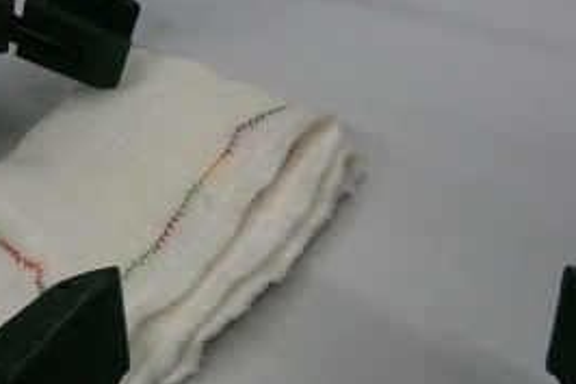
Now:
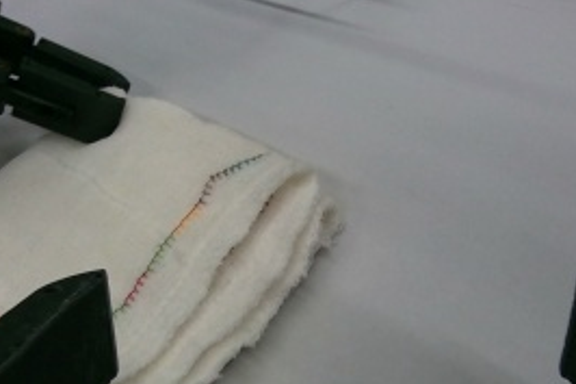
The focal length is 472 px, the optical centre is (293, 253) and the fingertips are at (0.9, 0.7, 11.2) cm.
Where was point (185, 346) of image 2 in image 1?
[214, 280]
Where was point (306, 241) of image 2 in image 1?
[329, 184]
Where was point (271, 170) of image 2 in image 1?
[294, 119]
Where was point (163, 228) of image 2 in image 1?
[192, 176]
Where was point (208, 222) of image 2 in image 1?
[236, 169]
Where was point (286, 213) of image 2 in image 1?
[310, 158]
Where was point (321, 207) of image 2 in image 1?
[343, 152]
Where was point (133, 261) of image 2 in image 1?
[163, 206]
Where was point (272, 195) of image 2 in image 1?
[296, 143]
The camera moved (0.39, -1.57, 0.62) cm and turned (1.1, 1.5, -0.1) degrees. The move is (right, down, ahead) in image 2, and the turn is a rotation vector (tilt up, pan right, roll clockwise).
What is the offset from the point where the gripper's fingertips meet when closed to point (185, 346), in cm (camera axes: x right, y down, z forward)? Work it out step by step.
Match in image 1: (214, 280)
Lens distortion: small
Corrected for the turn = (214, 280) rotated by (-1.1, -1.5, 0.1) degrees = (201, 289)
Disparity in y = 289 - 346 = -57 px
Pixels from centre = 289 - 253 = 36 px
Depth = (focal length * move down - pixels from centre * move ahead) / disparity = (472 * (-1.57) - 36 * 0.62) / (-57) = (-741.04 - 22.32) / (-57) = -763.36 / (-57) = 13.4 cm
Right of the camera = (x - centre x) * depth / focal length = (185 - 293) * 13.4 / 472 = -3.1 cm
Down from the camera = (y - centre y) * depth / focal length = (346 - 253) * 13.4 / 472 = 2.6 cm
Offset = (right, down, depth) - fingertips = (-3.1, 2.6, 13.4) - (0.9, 0.7, 11.2) = (-4.0, 1.9, 2.2) cm
Between the fingers? no
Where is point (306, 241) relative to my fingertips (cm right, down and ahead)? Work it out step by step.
Match in image 1: (329, 184)
Lens distortion: small
Corrected for the turn = (329, 184) rotated by (-1.1, -1.5, 0.1) degrees = (317, 193)
Disparity in y = 193 - 241 = -48 px
Pixels from centre = 193 - 253 = -60 px
Depth = (focal length * move down - pixels from centre * move ahead) / disparity = (472 * (-1.57) - (-60) * 0.62) / (-48) = (-741.04 - (-37.2)) / (-48) = -703.84 / (-48) = 14.7 cm
Right of the camera = (x - centre x) * depth / focal length = (306 - 293) * 14.7 / 472 = 0.4 cm
Down from the camera = (y - centre y) * depth / focal length = (241 - 253) * 14.7 / 472 = -0.4 cm
Offset = (right, down, depth) - fingertips = (0.4, -0.4, 14.7) - (0.9, 0.7, 11.2) = (-0.5, -1.1, 3.5) cm
Between the fingers? no
